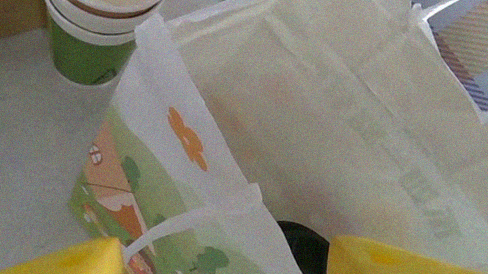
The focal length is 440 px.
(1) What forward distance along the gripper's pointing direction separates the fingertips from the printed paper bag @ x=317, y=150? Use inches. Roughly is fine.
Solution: 7
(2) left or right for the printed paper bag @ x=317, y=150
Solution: right
